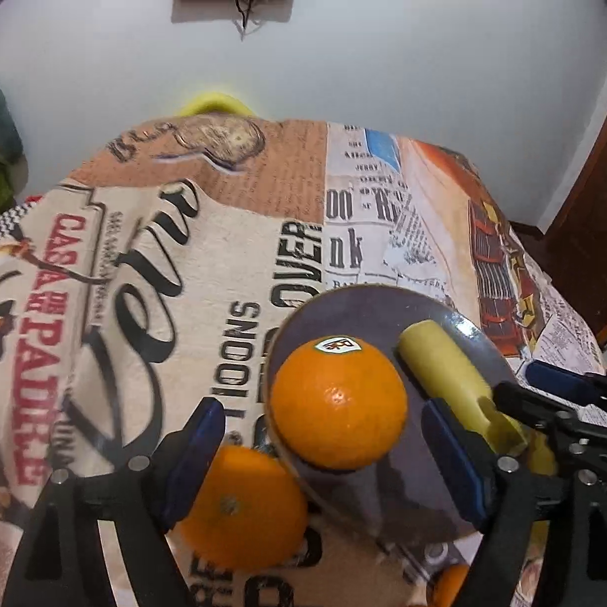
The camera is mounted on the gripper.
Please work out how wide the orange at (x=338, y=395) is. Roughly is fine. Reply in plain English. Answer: 64mm or so.
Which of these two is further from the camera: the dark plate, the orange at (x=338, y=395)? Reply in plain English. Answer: the dark plate
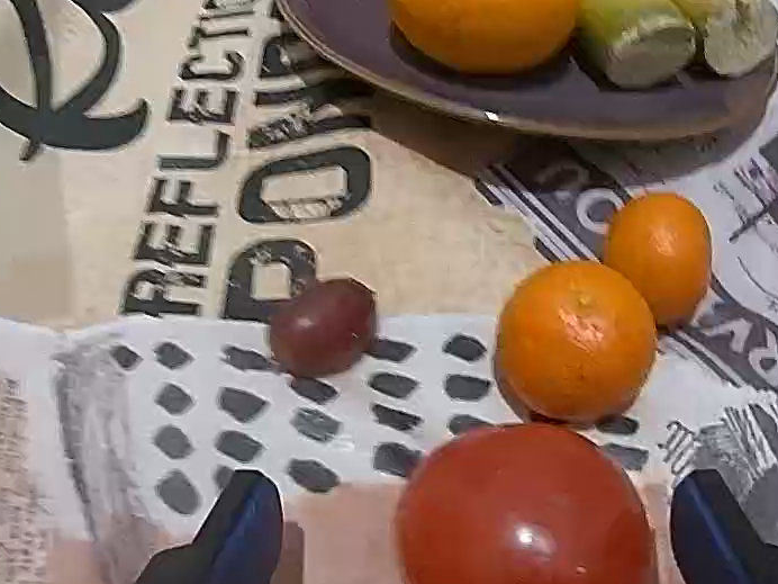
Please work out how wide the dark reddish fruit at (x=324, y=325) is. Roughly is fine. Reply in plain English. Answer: 26mm or so.
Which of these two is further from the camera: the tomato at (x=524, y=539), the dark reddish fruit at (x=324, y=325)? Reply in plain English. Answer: the dark reddish fruit
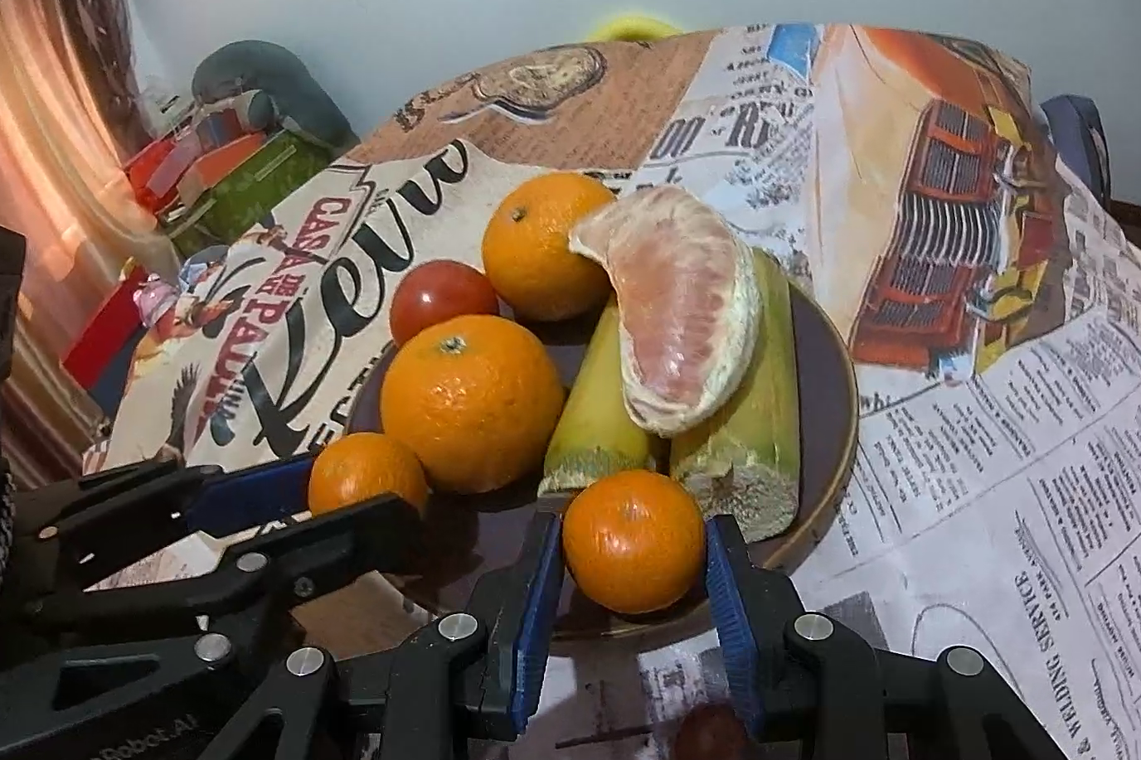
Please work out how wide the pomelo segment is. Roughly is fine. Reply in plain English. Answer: 39mm or so.
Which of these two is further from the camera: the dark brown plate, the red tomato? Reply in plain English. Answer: the red tomato
